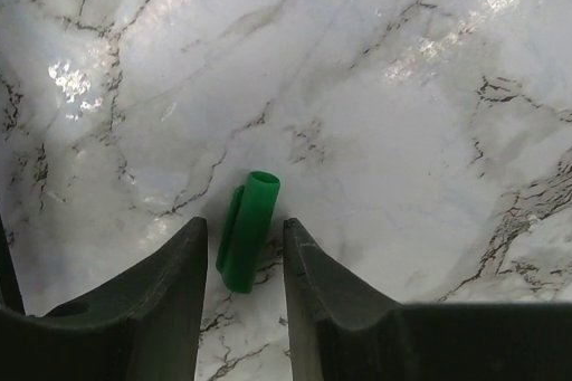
the green-capped marker at [253, 205] aperture needed (millimeters): 15
camera-to-green-capped marker at [253, 205] distance (millimeters): 141
